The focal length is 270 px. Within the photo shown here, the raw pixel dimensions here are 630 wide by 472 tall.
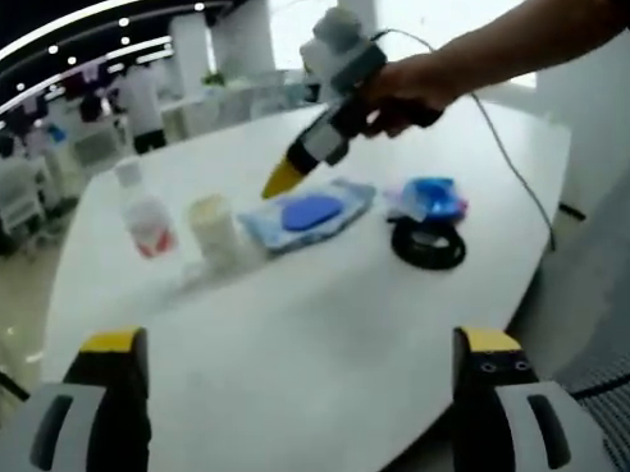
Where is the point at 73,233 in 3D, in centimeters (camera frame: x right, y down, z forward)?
(-56.5, 0.5, 45.3)

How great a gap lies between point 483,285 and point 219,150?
80.2 centimetres

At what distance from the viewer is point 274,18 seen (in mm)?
3459

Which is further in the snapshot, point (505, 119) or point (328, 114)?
point (505, 119)

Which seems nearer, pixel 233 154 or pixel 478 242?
pixel 478 242

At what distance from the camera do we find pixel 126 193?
0.813 feet

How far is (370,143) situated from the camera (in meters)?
0.74

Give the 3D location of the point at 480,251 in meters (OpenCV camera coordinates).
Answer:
(0.241, 0.025, 0.343)

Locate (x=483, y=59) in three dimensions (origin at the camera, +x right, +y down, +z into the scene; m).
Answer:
(0.164, -0.162, 0.180)

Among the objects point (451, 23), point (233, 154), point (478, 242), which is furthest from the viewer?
point (451, 23)

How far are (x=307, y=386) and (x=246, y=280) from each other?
0.16 m

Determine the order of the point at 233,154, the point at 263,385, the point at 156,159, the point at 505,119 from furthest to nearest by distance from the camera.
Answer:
the point at 505,119 > the point at 156,159 > the point at 233,154 > the point at 263,385

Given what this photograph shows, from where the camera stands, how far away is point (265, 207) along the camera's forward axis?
455 mm

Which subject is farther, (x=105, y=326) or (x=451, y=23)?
(x=451, y=23)

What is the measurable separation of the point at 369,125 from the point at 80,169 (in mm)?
2534

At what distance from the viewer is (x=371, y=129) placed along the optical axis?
10.72 inches

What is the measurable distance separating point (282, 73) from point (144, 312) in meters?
2.76

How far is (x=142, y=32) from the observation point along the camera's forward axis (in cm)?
358.5

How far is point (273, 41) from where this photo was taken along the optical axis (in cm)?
376.2

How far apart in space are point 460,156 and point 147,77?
268.9 cm

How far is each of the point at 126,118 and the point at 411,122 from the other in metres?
2.78

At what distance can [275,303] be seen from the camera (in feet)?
1.00

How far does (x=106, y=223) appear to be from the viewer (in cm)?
48.4
